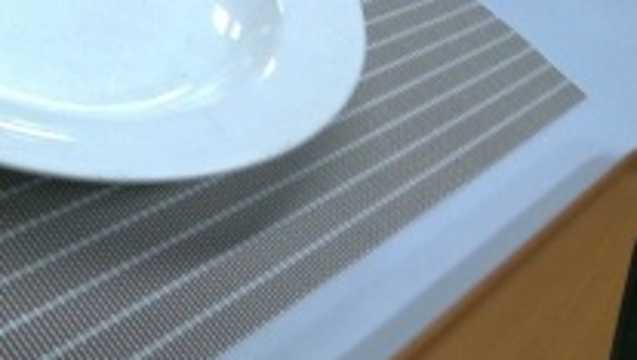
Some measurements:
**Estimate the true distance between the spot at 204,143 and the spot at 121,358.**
2.6 inches.

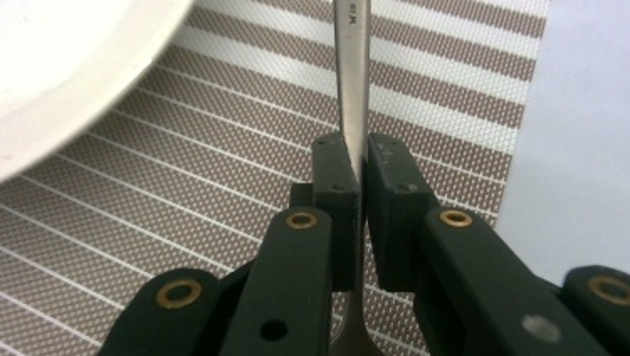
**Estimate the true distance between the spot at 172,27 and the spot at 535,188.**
5.4 inches.

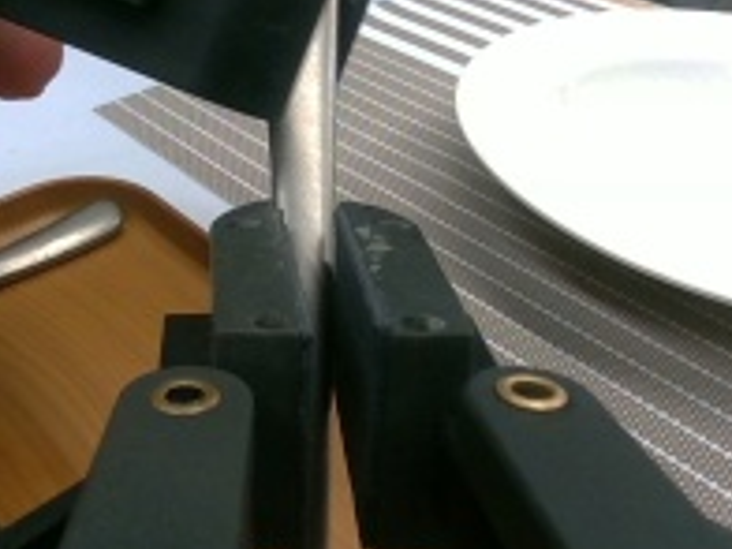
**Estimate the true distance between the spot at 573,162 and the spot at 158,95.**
7.2 inches.

